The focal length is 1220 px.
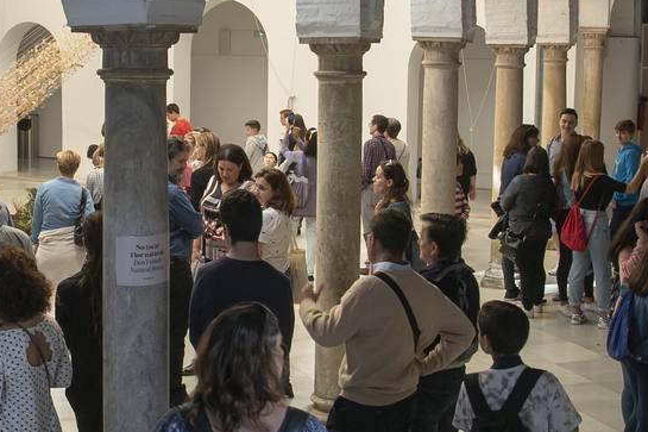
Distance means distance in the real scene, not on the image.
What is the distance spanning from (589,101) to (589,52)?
2.43ft

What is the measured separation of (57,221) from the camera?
7.24m

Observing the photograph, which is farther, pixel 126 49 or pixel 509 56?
pixel 509 56

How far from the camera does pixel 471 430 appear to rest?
14.1 ft

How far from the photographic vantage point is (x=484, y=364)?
9045 millimetres

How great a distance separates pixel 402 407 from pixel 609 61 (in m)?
17.0

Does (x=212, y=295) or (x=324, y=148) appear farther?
(x=324, y=148)

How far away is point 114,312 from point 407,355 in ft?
3.91

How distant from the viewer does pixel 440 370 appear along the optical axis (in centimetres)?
514

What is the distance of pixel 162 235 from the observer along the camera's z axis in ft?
16.5

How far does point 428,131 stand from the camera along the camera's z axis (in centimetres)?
1034

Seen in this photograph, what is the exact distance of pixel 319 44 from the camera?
7667 mm

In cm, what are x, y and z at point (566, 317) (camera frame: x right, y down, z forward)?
(201, 84, 1061)

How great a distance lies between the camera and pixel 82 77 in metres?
19.7

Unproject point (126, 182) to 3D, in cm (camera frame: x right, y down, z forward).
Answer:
(-80, -13, 493)

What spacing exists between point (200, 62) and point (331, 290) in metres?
15.7

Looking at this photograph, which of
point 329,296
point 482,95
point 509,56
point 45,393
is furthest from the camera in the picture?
point 482,95

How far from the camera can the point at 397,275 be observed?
15.7ft

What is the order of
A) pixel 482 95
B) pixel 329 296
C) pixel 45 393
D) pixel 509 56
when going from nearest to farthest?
pixel 45 393, pixel 329 296, pixel 509 56, pixel 482 95

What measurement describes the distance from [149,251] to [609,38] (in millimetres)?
17283

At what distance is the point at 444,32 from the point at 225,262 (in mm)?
5205

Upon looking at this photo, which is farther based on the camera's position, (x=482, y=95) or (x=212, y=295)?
(x=482, y=95)

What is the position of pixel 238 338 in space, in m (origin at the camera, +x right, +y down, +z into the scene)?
(-0.19, 0.28, 2.77)
